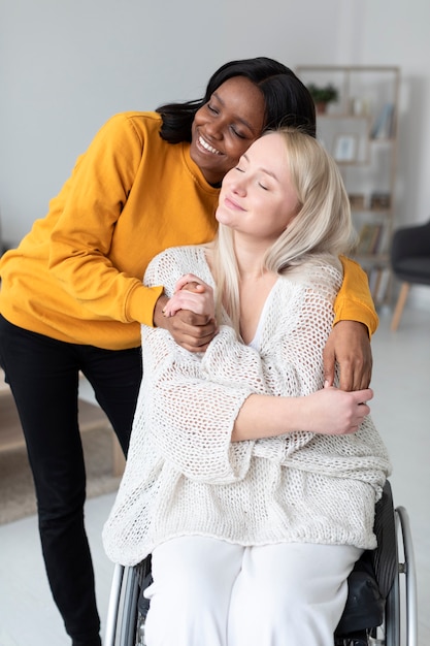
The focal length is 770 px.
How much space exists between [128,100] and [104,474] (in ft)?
8.48

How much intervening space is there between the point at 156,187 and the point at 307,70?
4428 mm

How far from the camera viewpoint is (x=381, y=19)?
5547 millimetres

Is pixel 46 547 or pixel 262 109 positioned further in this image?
pixel 46 547

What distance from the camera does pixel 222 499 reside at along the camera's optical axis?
1.16 meters

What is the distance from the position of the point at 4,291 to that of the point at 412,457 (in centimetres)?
181

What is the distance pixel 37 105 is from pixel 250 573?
3.59 metres

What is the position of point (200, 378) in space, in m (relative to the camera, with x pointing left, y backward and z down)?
(0.02, -1.21, 0.09)

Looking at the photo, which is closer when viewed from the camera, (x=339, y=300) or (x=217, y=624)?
(x=217, y=624)

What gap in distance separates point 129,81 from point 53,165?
70cm

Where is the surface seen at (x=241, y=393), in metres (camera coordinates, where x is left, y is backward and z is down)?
(-0.04, -1.15, 0.11)

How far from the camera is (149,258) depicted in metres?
1.41

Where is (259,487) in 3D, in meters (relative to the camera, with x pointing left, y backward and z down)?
(-0.07, -1.17, 0.25)

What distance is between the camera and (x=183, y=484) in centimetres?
119

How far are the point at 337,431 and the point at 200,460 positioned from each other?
0.21 m

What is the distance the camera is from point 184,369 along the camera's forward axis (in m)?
1.21

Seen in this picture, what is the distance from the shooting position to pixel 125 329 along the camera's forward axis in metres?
1.43

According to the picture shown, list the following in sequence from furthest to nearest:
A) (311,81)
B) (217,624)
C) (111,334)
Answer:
1. (311,81)
2. (111,334)
3. (217,624)

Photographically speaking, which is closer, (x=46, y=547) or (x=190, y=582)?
(x=190, y=582)

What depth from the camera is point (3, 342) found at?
1.51 meters

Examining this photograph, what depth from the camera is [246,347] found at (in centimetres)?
123

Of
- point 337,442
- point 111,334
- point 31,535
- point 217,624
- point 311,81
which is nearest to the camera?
point 217,624

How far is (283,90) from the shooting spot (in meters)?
1.31
